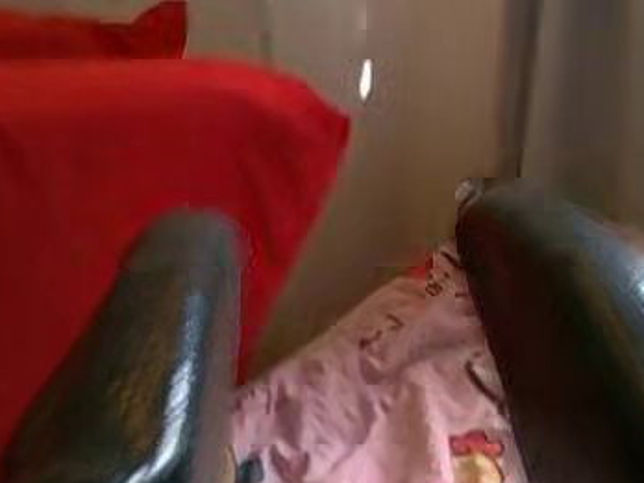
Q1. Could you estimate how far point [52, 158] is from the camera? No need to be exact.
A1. 50 cm

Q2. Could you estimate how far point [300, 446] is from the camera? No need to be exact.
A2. 74 cm

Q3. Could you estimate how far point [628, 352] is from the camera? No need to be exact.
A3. 6 cm

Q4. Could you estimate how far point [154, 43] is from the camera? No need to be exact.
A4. 80 cm

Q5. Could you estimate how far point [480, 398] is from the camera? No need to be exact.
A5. 84 cm

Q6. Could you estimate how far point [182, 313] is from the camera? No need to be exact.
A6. 7 cm

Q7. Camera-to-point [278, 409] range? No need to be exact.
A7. 80 cm

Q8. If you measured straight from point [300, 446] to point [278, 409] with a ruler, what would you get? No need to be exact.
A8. 6 cm

